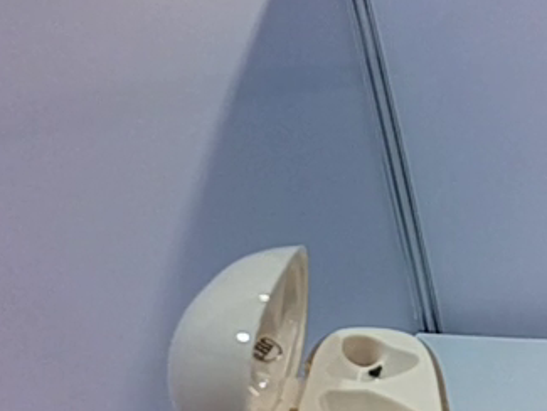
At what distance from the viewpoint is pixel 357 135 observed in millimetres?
990

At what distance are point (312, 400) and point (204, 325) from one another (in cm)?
1.9

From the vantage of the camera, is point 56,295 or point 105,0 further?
point 105,0

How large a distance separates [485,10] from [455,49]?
87mm

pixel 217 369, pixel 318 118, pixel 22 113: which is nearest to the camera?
pixel 217 369

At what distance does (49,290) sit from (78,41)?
0.979ft

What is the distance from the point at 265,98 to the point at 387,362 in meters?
0.79

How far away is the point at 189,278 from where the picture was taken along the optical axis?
0.75m

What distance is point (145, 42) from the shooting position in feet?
2.39

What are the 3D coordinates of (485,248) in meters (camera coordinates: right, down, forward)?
(0.366, 0.076, 0.942)

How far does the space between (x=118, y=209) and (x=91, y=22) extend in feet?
0.77

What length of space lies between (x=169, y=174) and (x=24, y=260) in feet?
0.73

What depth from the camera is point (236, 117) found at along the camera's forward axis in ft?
2.69

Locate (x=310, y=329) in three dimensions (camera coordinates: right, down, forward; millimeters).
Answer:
(56, 193, 879)

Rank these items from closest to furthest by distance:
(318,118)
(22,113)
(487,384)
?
1. (22,113)
2. (487,384)
3. (318,118)

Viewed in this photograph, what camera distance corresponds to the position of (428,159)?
0.99 metres

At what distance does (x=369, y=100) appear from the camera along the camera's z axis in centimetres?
102.1

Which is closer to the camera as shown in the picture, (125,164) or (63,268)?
(63,268)

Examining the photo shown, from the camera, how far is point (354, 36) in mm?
1009

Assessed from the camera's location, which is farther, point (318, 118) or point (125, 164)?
point (318, 118)

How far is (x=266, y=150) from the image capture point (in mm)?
855

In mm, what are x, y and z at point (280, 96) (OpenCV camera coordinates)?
(9, -168, 879)

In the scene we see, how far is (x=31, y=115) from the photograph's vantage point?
622 mm
